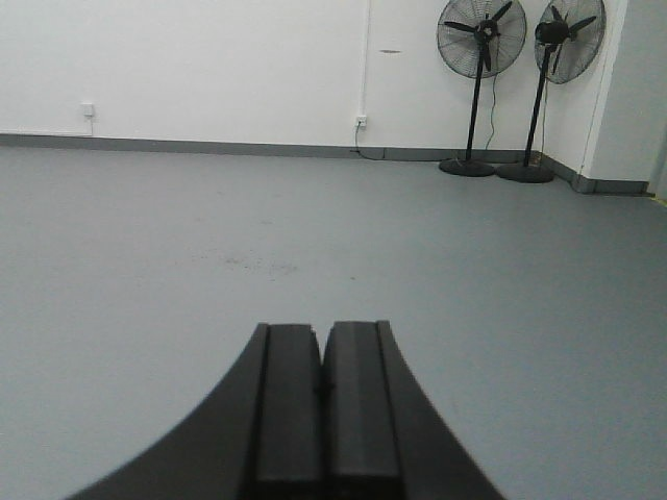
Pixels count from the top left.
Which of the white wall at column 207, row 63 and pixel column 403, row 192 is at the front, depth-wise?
The nearer one is pixel column 403, row 192.
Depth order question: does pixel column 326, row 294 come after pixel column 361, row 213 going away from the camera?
No
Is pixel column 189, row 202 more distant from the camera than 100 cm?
Yes
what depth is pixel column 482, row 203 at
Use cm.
About 313 cm from the camera.
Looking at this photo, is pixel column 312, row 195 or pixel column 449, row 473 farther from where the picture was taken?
Looks like pixel column 312, row 195.
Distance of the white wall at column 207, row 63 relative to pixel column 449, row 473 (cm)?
About 406 cm.
